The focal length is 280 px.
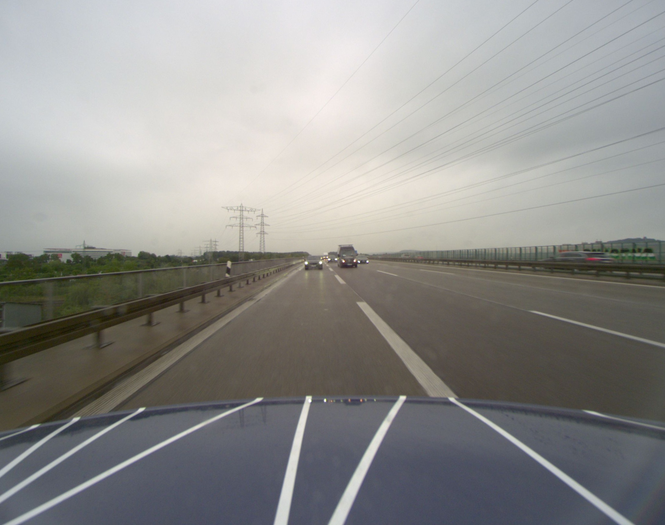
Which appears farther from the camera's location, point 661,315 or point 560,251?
point 560,251

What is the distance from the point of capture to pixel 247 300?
9.84 m

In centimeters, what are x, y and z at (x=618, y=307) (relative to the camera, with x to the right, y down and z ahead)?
(802, 127, 865)

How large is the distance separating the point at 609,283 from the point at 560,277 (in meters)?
3.08

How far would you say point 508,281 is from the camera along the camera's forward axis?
16.0 metres

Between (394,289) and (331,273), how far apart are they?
37.6 feet

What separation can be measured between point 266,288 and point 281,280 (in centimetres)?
406

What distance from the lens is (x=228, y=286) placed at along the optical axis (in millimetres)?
9597

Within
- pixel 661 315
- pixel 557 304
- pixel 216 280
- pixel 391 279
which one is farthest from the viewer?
pixel 391 279

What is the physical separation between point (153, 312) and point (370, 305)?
6512mm

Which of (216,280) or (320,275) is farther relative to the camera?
(320,275)

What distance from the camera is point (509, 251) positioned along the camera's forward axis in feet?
174

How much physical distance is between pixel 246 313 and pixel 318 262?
22.9 metres

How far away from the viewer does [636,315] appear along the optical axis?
776cm

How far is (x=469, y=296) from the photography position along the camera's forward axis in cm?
1112

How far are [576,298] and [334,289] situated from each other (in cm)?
899

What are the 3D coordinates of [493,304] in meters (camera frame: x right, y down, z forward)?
(5.15, 1.34, 9.56)

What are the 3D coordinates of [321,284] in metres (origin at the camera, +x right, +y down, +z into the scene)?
(-0.72, 1.22, 15.13)

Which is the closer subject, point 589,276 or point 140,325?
point 140,325

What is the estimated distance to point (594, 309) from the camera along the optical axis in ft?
28.2

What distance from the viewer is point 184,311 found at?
24.1 ft

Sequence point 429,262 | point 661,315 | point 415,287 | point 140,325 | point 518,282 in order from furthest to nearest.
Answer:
1. point 429,262
2. point 518,282
3. point 415,287
4. point 661,315
5. point 140,325

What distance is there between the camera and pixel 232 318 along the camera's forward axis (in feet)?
23.7
